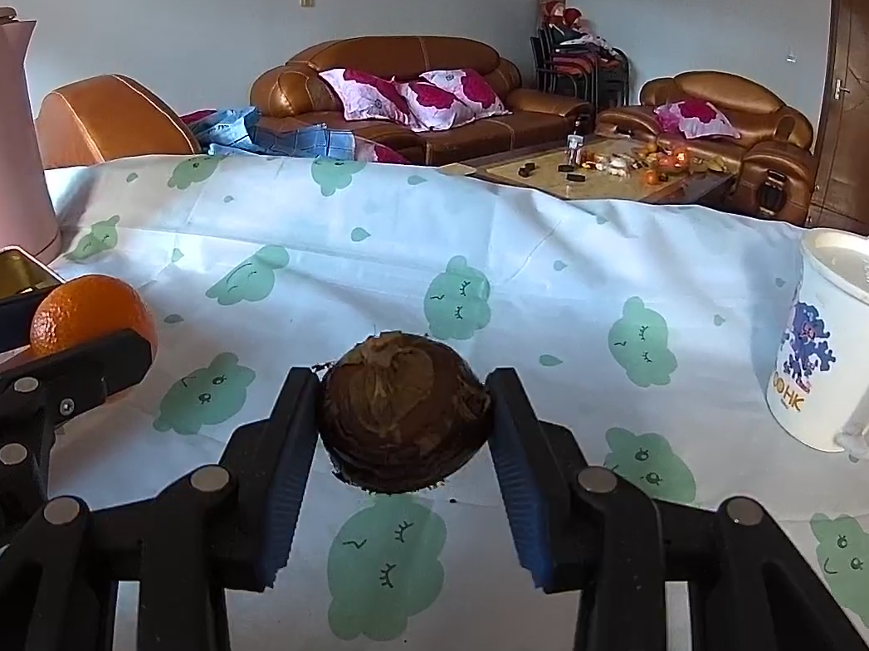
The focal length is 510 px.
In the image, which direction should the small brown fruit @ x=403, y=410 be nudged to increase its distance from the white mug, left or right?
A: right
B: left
B
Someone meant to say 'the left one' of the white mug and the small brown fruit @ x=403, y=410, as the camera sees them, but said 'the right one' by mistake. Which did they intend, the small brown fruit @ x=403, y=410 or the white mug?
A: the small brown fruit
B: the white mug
A
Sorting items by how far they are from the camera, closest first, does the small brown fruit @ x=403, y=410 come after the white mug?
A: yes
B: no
B
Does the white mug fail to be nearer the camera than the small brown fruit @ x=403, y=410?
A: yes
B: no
A
